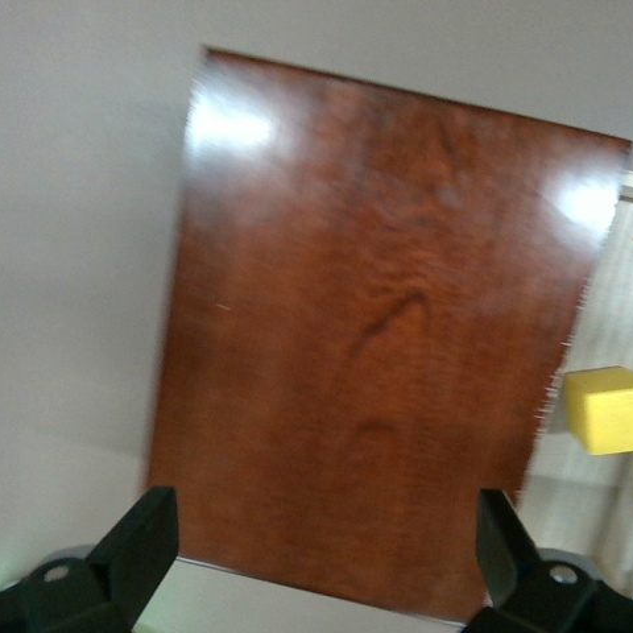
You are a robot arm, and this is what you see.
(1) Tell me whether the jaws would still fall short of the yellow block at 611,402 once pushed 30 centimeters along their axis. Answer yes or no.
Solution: No
